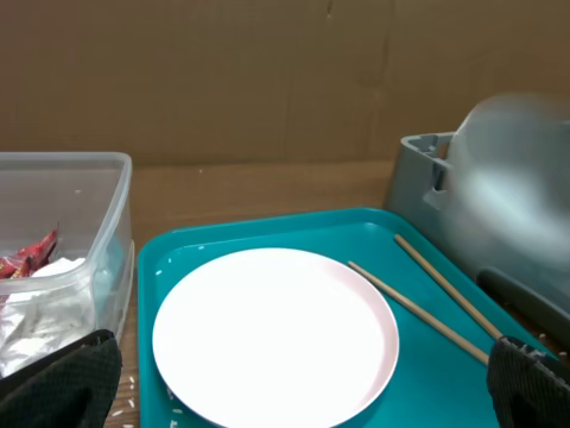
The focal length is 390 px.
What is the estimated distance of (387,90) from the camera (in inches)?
24.08

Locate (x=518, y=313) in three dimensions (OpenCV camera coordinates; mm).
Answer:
(221, 94, 351)

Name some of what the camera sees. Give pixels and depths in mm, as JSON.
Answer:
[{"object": "plate", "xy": [276, 333], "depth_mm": 314}]

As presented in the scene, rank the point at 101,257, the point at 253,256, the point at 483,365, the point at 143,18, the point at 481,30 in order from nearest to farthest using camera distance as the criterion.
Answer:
the point at 101,257 < the point at 483,365 < the point at 253,256 < the point at 143,18 < the point at 481,30

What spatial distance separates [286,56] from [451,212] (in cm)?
32.4

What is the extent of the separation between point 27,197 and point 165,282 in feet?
0.472

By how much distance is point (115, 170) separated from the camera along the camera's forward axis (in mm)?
354

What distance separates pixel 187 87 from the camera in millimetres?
551

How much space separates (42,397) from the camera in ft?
0.231

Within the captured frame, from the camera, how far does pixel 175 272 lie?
1.238 feet

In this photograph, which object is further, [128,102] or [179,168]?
[179,168]

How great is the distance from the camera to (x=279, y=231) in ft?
1.458

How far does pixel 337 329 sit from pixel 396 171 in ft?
0.772

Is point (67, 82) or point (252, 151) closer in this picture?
point (67, 82)

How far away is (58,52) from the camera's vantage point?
1.645 feet

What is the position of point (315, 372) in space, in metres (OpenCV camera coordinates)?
(0.022, 0.117, 0.283)

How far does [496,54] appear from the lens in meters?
0.616

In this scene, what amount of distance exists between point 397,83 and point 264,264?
1.333 feet
